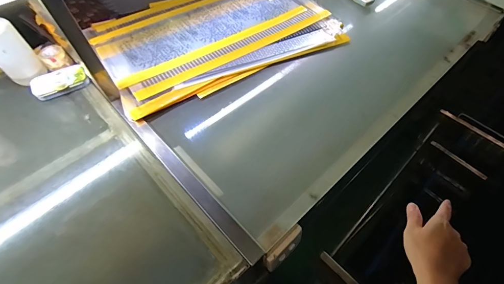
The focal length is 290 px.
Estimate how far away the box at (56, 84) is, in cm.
68.6
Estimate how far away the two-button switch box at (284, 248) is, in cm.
56.7
